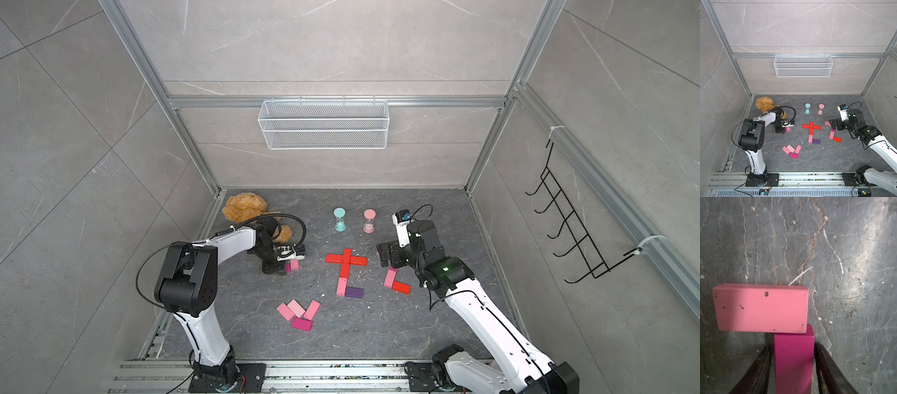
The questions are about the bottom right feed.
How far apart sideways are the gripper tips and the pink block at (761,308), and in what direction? Something like 20 mm to the left.
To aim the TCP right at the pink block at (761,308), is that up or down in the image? Should be up.
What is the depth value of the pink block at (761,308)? Looks like 71 mm.
